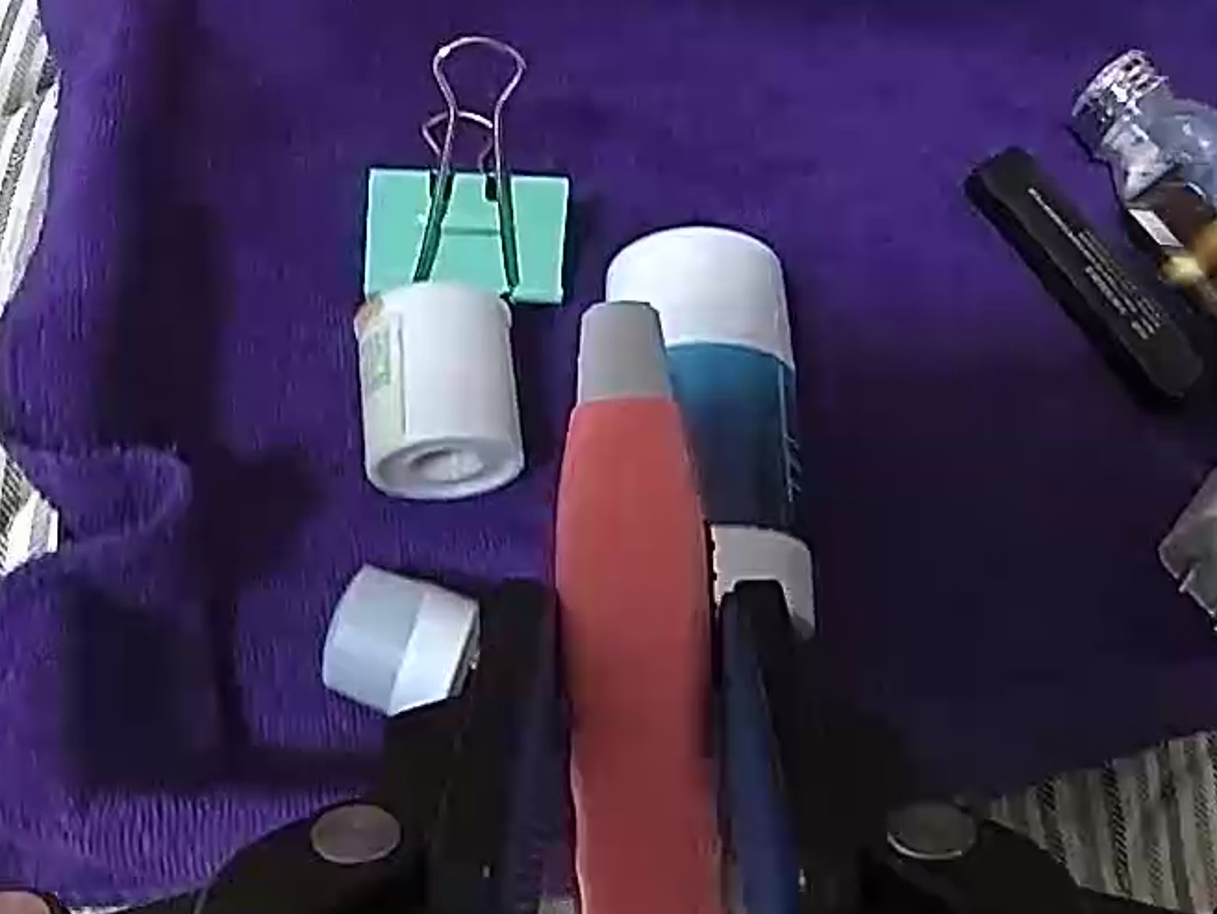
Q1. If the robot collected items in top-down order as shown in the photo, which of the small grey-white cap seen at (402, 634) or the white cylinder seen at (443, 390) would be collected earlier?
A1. the white cylinder

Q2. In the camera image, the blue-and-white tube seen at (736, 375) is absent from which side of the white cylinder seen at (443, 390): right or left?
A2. left

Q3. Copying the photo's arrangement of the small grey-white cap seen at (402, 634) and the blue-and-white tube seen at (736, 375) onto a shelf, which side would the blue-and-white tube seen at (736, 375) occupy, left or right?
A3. right

